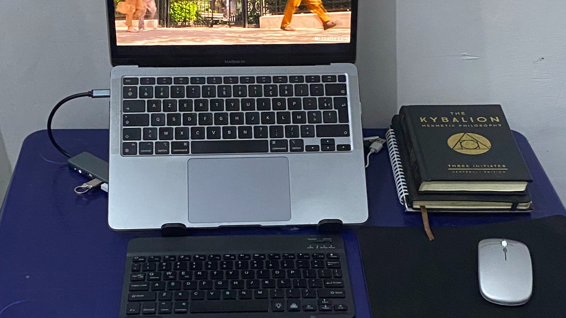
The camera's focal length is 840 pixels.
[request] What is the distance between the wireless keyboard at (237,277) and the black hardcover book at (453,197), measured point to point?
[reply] Just about 283 millimetres.
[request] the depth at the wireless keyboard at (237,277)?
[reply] Roughly 928 millimetres from the viewpoint.
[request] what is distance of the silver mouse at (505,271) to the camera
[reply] 922 millimetres.
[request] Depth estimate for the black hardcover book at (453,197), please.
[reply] The black hardcover book at (453,197) sits about 1012 millimetres away.
